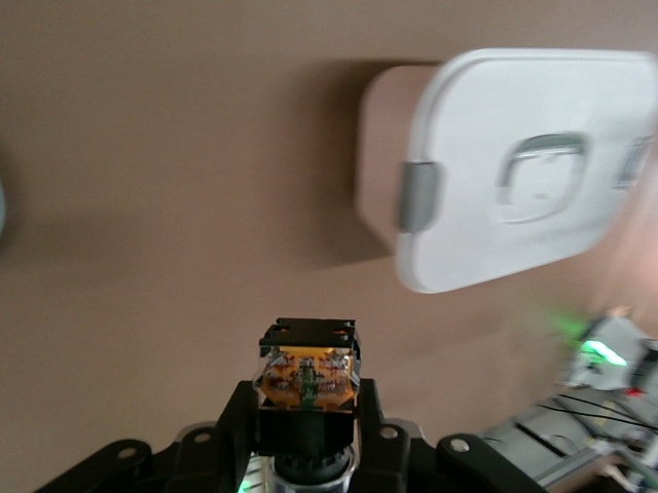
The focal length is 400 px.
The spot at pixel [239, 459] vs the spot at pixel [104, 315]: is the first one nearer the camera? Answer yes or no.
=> Yes
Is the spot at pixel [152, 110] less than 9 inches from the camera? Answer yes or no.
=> No
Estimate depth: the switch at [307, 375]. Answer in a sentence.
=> Relative to the camera, the switch at [307, 375] sits at a depth of 5.4 inches.
